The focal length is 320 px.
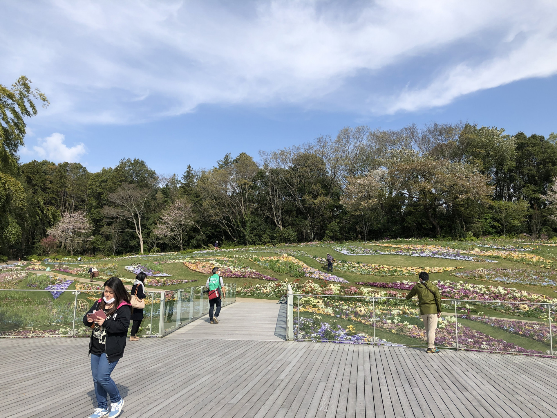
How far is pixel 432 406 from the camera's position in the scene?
4.26 metres

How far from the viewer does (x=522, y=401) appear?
452 cm

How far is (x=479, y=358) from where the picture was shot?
664 centimetres

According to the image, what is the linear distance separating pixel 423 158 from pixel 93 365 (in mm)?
37412

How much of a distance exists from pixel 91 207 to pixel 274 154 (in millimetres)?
33836

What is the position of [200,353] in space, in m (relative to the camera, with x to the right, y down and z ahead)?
(-1.67, 3.08, 6.81)

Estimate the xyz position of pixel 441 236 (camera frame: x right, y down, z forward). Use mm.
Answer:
(18011, 3031, 35312)

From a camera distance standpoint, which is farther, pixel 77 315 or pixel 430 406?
pixel 77 315

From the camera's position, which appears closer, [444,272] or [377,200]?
[444,272]

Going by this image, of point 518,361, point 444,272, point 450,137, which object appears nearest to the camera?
point 518,361

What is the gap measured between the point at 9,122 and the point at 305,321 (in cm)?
2130

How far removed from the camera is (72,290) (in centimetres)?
813

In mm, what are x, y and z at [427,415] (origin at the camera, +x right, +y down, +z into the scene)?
(1868, 2588, 3998)

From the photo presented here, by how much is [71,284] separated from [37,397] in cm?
1692

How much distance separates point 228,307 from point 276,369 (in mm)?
7733

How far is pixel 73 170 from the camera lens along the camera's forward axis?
58.5 metres

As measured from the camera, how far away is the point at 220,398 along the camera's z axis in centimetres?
445

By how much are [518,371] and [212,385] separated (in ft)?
18.0

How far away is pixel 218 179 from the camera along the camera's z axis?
46844mm

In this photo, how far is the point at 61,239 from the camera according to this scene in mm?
48469

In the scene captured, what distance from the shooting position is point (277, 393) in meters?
4.64

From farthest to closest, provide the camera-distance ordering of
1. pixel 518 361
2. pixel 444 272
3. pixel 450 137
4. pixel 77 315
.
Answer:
1. pixel 450 137
2. pixel 444 272
3. pixel 77 315
4. pixel 518 361

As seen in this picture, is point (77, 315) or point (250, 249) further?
point (250, 249)
